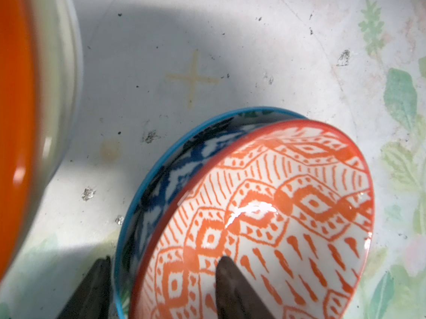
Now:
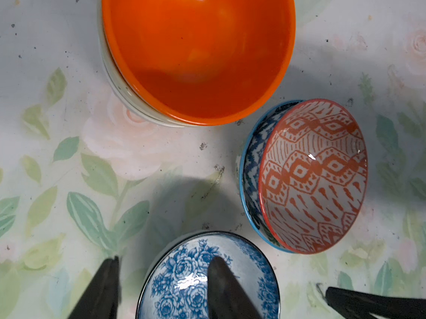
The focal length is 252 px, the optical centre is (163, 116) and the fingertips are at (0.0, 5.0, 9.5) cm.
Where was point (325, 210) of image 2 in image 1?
[297, 281]
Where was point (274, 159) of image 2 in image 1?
[209, 201]
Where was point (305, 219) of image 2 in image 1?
[265, 295]
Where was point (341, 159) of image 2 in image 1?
[325, 196]
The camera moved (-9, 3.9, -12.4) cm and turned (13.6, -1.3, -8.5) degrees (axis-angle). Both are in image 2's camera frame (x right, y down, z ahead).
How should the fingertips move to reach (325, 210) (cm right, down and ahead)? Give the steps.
Match in image 1: (297, 281)
Lens distortion: small
With the camera's turn undone = (297, 281) rotated by (-13.6, 1.3, 8.5) degrees = (300, 413)
Shift in y = 413 - 210 = 203 px
Pixels from centre = 413 - 116 = 297 px
Depth = (focal length · move down - pixels from centre · move ahead) / shift = (252 · 3.9 - 297 · (-12.4)) / 203 = (982.8 - (-3682.8)) / 203 = 4665.6 / 203 = 23.0 cm
Right of the camera ≈ 14.8 cm
Down from the camera ≈ 8.0 cm
Offset = (right, down, depth) - fingertips = (14.8, 8.0, 23.0) - (0.0, 5.0, 9.5) = (14.8, 3.0, 13.5) cm
Between the fingers? no
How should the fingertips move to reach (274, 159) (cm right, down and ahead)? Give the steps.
Match in image 1: (209, 201)
Lens distortion: small
With the camera's turn undone = (209, 201) rotated by (-13.6, 1.3, 8.5) degrees = (201, 283)
Shift in y = 283 - 159 = 124 px
Pixels from centre = 283 - 116 = 167 px
Depth = (focal length · move down - pixels from centre · move ahead) / shift = (252 · 3.9 - 167 · (-12.4)) / 124 = (982.8 - (-2070.8)) / 124 = 3053.6 / 124 = 24.6 cm
Right of the camera ≈ 10.8 cm
Down from the camera ≈ 3.9 cm
Offset = (right, down, depth) - fingertips = (10.8, 3.9, 24.6) - (0.0, 5.0, 9.5) = (10.8, -1.1, 15.1) cm
Between the fingers? no
